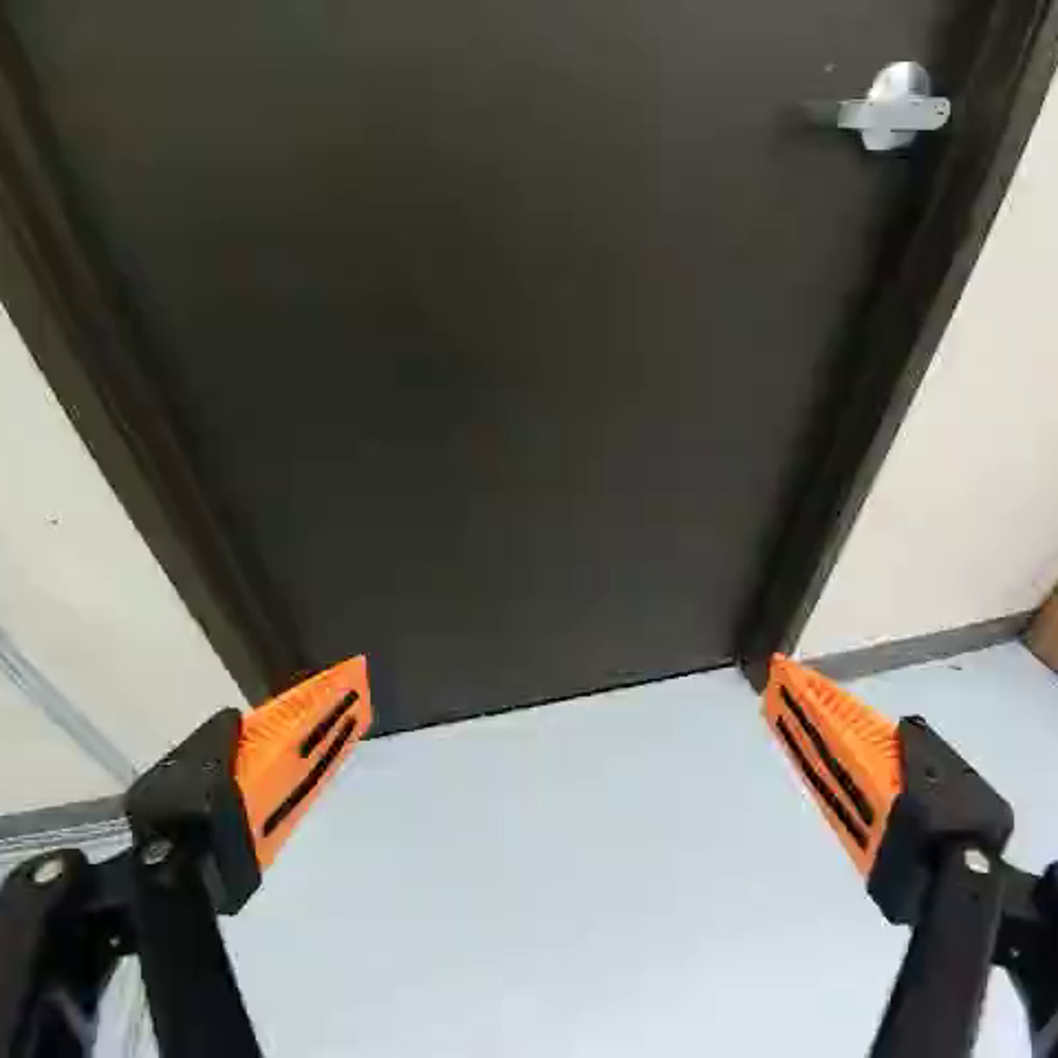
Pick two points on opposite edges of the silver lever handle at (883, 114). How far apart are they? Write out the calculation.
Actual size ≈ 7.5 cm
Edge pixels: (870, 87), (901, 151)
Size in pixels = sqrt((901 - 870)^2 + (151 - 87)^2) = 71 px
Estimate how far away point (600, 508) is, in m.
0.836
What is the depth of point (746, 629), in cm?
114.2
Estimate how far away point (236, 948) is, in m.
0.769
